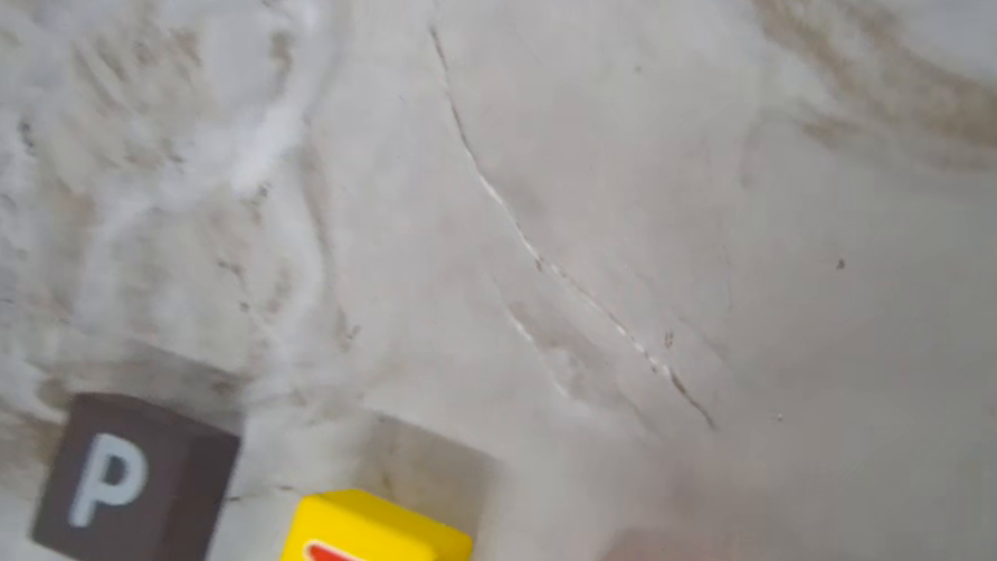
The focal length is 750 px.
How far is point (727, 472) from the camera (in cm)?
14.3
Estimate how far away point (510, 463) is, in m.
0.150
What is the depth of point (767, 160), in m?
0.149
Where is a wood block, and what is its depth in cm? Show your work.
Pixel: (127, 514)
Opposite edges: (53, 465), (216, 518)
Span in pixels = √((216 - 53)² + (518 - 465)²) = 171 px
Real span ≈ 3.3 cm
Distance = focal length × real span / span in pixels = 750 × 3.3 / 171 = 14.5 cm
